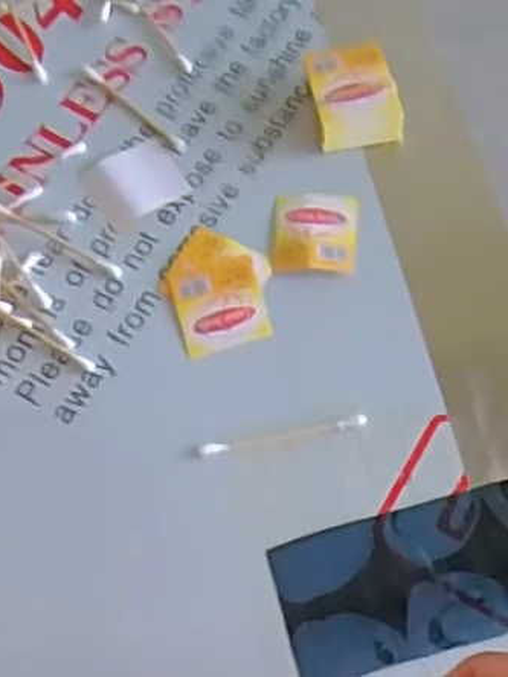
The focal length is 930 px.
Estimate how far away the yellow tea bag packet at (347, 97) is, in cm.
46.8
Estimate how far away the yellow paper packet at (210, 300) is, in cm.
43.7
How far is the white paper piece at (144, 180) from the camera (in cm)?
46.0
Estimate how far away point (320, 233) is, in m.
0.443
